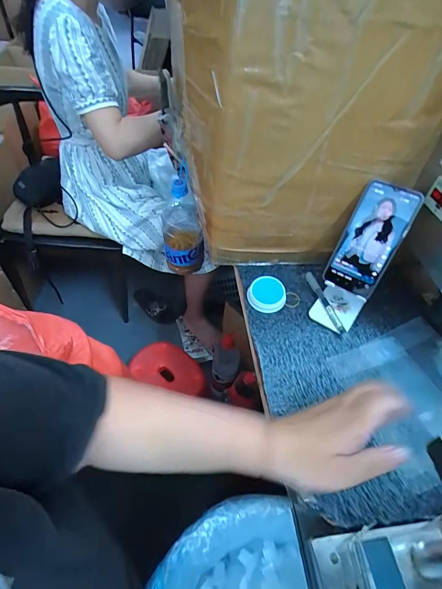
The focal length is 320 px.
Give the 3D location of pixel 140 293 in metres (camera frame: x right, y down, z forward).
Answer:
(-0.353, -0.003, 1.398)

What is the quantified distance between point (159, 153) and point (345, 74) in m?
0.906

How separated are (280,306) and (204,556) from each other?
1.241 ft

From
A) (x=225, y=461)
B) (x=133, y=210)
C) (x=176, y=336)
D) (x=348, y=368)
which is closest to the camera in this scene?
(x=225, y=461)

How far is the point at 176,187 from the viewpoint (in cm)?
66.1

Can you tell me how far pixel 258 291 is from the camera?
0.519 metres

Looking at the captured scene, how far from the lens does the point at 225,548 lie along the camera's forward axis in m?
0.484

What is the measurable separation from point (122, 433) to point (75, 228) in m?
0.822

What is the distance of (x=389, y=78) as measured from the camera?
1.213ft

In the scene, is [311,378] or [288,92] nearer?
[288,92]

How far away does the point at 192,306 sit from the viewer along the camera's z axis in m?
1.234

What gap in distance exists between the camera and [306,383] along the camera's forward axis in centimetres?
44.5

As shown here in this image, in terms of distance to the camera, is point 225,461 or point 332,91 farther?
point 332,91

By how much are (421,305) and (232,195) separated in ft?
1.264

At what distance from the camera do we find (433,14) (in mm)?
331

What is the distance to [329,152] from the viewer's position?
42.7cm

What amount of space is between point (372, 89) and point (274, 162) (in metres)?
0.137

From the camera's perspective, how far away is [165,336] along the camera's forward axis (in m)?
1.300

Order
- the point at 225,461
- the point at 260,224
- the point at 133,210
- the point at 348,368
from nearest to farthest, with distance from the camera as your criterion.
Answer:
1. the point at 225,461
2. the point at 348,368
3. the point at 260,224
4. the point at 133,210

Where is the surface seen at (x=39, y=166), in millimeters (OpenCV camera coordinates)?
(-589, -415, 1030)

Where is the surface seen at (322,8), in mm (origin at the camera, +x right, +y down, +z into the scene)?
(108, -304, 336)

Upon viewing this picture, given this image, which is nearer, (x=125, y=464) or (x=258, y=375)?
(x=125, y=464)

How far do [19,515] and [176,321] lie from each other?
1002mm
